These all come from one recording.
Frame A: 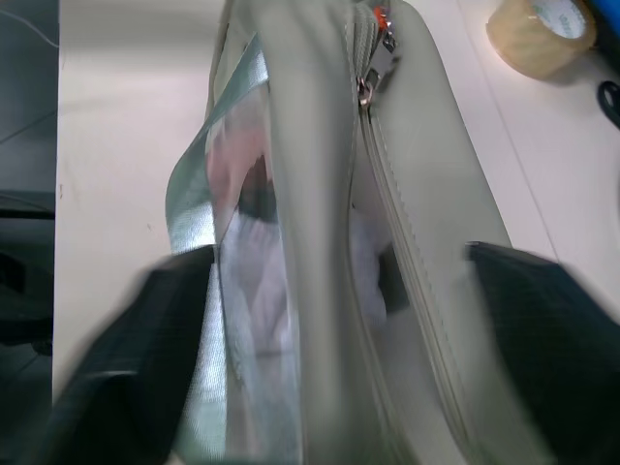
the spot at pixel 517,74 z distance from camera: 16.5 inches
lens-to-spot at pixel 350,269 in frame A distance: 3.4 inches
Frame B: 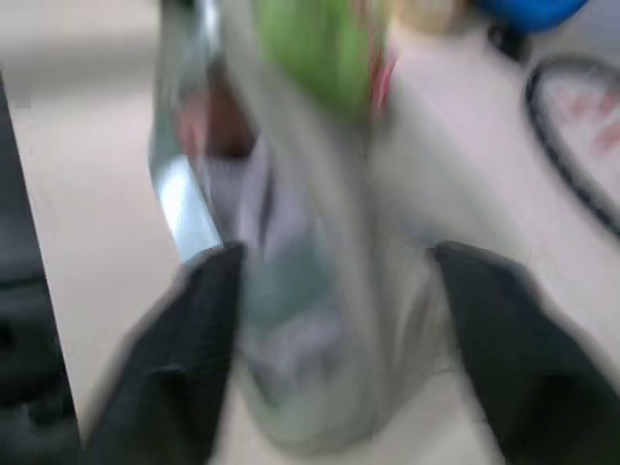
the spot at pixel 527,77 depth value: 19.5 inches
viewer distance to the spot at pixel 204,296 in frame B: 2.9 inches
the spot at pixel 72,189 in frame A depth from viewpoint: 9.4 inches
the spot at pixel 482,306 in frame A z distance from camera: 3.4 inches
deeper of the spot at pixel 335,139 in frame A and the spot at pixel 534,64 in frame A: the spot at pixel 534,64 in frame A
